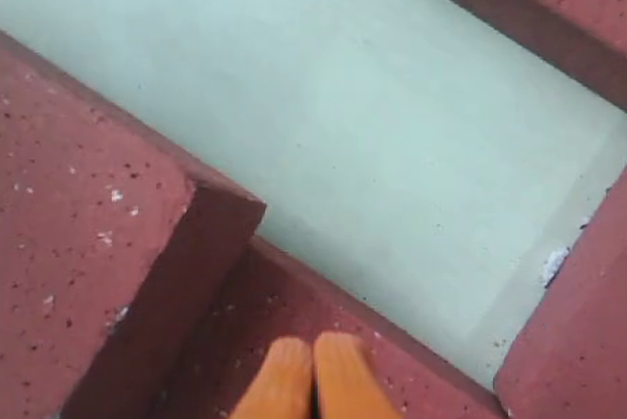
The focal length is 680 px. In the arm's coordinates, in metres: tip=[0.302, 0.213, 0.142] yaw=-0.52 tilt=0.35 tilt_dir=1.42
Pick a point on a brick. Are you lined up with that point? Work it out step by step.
Brick: at (40, 215)
Where the gripper would land: (361, 277)
Gap right in the image ~ -0.079 m
Gap up in the image ~ 0.026 m
Image right, in the arm's axes = (cos(yaw), sin(yaw)) = (cos(-0.52), sin(-0.52)) = (0.868, -0.497)
Image up, in the arm's axes = (-sin(yaw), cos(yaw)) = (0.497, 0.868)
Move = gap right * image right + gap up * image up = -0.079 * (0.868, -0.497) + 0.026 * (0.497, 0.868) = (-0.056, 0.062) m
New position = tip + move = (0.302, 0.213) + (-0.056, 0.062) = (0.246, 0.275) m
Length of the move = sqrt((-0.056)**2 + 0.062**2) = 0.084 m
Lined up (within 0.02 m)? 0.084 >= 0.02, so no
